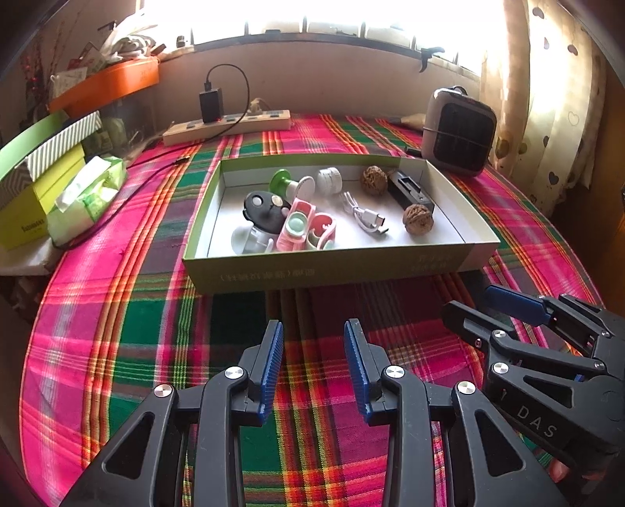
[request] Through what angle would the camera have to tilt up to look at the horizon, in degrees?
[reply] About 46°
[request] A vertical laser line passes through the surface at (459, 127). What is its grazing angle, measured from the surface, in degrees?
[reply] About 7°
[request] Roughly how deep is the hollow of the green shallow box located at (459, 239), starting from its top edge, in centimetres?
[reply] About 3.4 cm
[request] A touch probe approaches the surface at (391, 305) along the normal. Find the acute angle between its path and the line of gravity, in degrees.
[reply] About 0°
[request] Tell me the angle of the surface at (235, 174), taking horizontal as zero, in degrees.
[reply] About 84°
